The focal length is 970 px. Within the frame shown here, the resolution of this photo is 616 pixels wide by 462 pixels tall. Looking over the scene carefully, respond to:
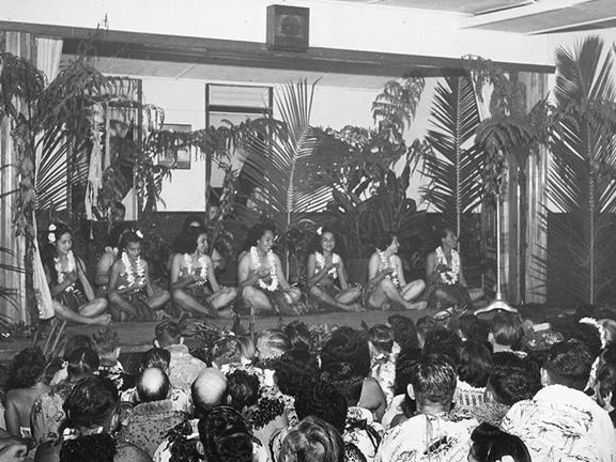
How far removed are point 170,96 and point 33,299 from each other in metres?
4.28

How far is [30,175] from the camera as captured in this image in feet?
25.3

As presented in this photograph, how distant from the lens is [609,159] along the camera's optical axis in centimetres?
984

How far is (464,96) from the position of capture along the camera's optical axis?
1039 cm

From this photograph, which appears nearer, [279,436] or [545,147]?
[279,436]

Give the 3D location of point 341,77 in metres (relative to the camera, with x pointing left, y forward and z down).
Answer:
(-0.42, 12.07, -1.90)

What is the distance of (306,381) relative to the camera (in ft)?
12.3

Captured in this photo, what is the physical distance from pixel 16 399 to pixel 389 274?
5.67m

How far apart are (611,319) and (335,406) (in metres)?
3.54

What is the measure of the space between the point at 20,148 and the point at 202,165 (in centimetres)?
437

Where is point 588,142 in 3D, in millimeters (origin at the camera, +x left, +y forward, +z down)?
(-2756, 9590, -866)

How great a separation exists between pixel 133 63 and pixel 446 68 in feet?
11.5

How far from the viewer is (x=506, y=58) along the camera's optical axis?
35.3ft

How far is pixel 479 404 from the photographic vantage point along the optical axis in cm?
430

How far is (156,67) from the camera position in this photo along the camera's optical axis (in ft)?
36.7

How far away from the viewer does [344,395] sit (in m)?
3.91

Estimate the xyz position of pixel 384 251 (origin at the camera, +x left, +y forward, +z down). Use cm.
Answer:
(-78, 993, 21)

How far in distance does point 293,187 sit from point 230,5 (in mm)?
1890

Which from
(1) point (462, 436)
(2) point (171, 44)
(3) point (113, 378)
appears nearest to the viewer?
(1) point (462, 436)

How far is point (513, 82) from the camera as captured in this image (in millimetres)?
10081

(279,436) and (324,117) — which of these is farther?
(324,117)

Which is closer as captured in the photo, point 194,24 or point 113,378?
point 113,378

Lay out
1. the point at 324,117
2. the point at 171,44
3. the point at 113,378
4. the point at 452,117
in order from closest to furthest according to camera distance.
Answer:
1. the point at 113,378
2. the point at 171,44
3. the point at 452,117
4. the point at 324,117
